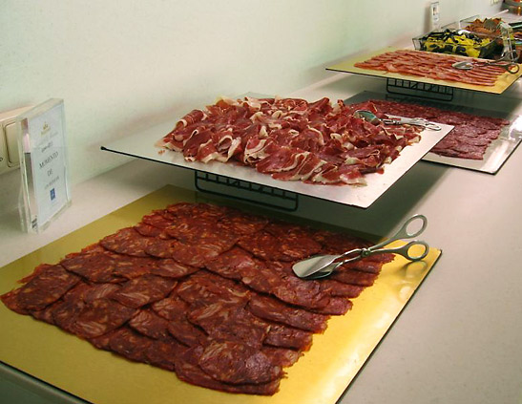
Question: What's the z-distance of the dark cured sausage slice seen at (207, 381) from the camera? Give it in mm.
Answer: 970 millimetres.

Question: What's the camera depth reading for the meat platter seen at (304, 188)? Give it in mm.
Answer: 1239 millimetres.

Question: How far is the metal tongs seen at (356, 254) away from the small sign seen at (43, 164)? Give it in mm.
Answer: 410 millimetres.

Question: quick check: the black metal stand seen at (245, 191) or the small sign seen at (43, 164) closer to cam?
Answer: The small sign.

